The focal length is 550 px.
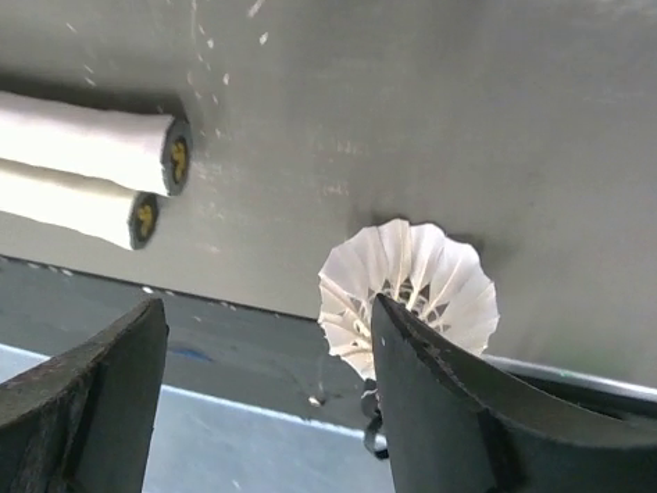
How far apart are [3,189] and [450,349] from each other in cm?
21.1

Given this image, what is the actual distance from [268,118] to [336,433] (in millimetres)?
259

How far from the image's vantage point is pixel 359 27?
161 mm

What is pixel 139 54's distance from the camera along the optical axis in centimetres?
18.4

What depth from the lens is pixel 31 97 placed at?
209 mm

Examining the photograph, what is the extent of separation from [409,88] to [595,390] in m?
0.189

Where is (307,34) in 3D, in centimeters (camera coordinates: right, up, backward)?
(-0.7, 6.6, -16.6)

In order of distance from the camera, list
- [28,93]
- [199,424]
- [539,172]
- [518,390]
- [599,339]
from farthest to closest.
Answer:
1. [199,424]
2. [599,339]
3. [28,93]
4. [539,172]
5. [518,390]

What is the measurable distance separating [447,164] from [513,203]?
0.029 m

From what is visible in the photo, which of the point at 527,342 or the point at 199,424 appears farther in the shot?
the point at 199,424

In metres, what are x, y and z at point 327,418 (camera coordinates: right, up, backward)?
(-0.002, -0.115, -0.367)

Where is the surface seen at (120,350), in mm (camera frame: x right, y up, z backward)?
(-40, -20, -101)

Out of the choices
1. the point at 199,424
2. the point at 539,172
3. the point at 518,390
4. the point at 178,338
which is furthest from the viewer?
the point at 199,424

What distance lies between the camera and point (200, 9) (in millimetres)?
167

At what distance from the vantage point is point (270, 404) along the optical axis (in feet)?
1.223

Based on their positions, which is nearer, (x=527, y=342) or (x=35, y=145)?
(x=35, y=145)

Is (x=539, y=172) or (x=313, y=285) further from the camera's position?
(x=313, y=285)

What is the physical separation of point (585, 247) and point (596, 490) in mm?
173

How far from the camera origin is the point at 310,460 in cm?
44.1

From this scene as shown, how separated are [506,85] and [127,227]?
15.2cm

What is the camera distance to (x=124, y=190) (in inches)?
8.53

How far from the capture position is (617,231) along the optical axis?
20.0 centimetres

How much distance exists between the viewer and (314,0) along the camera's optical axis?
0.158m
